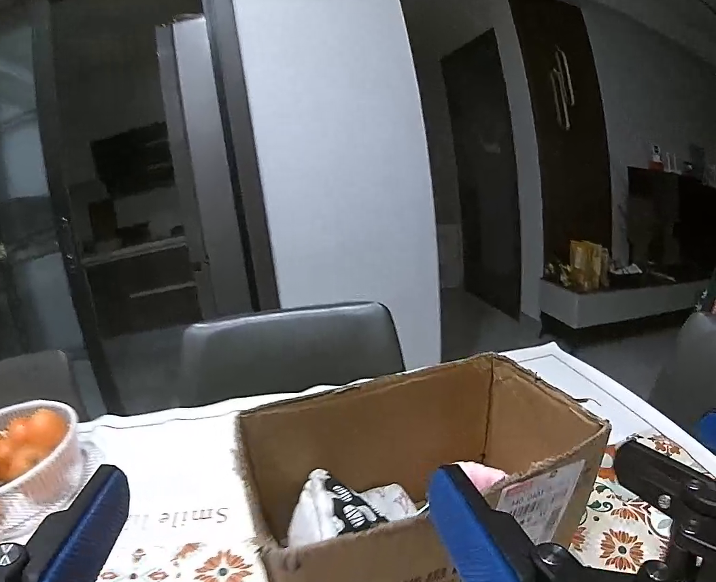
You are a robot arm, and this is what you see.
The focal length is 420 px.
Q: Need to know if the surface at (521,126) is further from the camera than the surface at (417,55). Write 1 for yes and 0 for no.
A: 0
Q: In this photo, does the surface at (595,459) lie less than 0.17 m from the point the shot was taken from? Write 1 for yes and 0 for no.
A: 0
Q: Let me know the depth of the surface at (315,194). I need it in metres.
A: 1.37 m
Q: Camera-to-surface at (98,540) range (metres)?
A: 0.08 m
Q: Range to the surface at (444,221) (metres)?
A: 3.64 m
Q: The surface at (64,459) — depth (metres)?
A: 0.37 m
